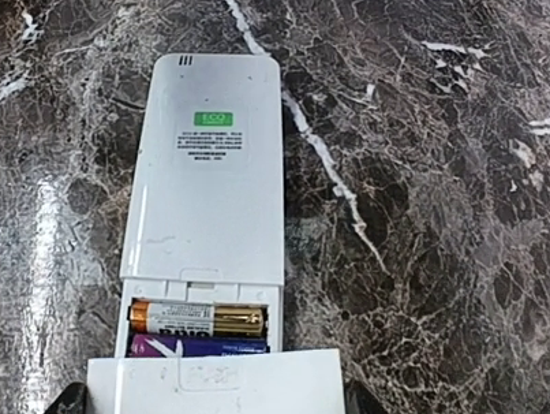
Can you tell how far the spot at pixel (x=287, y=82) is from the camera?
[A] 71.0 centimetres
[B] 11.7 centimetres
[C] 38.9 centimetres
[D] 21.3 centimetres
[D]
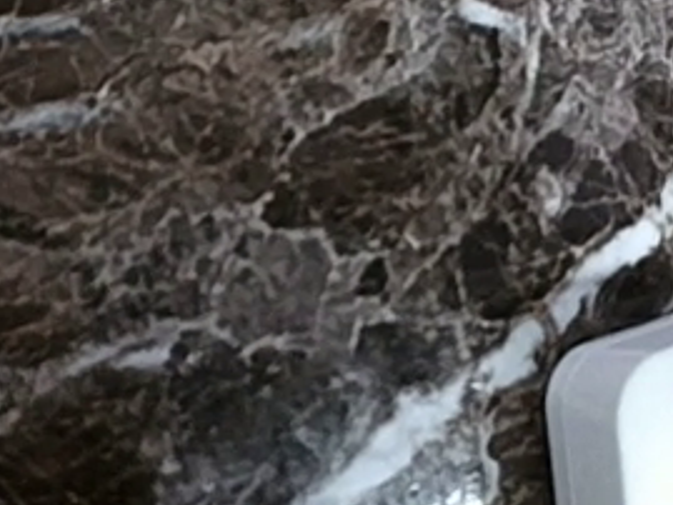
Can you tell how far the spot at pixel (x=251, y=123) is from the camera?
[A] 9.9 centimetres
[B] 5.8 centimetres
[A]
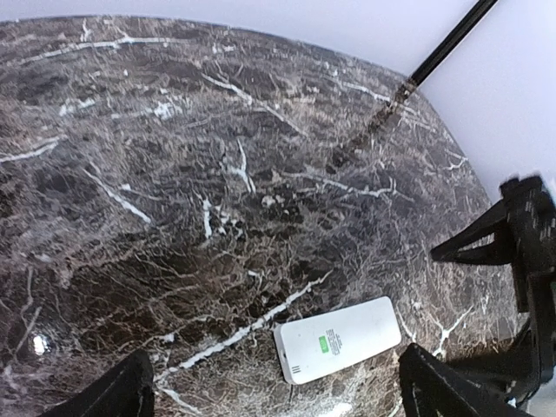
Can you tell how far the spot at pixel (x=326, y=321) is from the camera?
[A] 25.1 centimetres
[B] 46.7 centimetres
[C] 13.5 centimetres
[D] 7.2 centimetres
[A]
